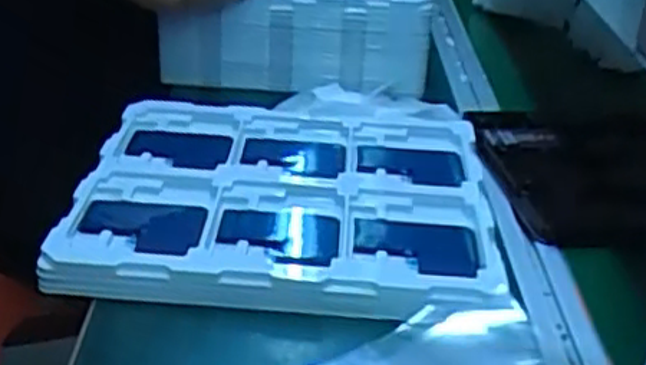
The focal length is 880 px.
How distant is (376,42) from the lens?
967mm

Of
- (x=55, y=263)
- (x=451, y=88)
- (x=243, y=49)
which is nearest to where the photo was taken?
(x=55, y=263)

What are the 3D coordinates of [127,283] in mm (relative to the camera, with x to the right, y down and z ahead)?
(-135, 70, 601)

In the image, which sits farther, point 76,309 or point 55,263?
point 76,309

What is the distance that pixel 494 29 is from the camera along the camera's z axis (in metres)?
1.284

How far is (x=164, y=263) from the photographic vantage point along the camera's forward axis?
23.87 inches

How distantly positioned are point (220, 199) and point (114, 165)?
10.3 cm

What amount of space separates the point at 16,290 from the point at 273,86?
42.3cm

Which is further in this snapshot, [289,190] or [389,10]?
[389,10]

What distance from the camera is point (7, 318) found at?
1122 millimetres

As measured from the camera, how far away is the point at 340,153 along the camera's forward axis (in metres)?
0.821

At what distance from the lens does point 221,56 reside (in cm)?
100.3

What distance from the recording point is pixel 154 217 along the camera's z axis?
0.690m

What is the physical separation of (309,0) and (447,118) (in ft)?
0.664

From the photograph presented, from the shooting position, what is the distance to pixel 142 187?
71.3 cm

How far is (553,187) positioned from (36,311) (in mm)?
648

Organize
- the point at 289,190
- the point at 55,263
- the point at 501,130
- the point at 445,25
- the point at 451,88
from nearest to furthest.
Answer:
the point at 55,263
the point at 289,190
the point at 501,130
the point at 451,88
the point at 445,25

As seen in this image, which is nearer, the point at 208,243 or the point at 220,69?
the point at 208,243

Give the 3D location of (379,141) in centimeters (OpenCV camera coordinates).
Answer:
(5.3, -3.8, 83.3)

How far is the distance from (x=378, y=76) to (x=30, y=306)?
1.685ft

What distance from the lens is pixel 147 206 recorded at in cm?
69.9

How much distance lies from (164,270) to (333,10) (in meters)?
0.437

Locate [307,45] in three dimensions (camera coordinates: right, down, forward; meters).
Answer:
(-0.017, -0.150, 0.974)
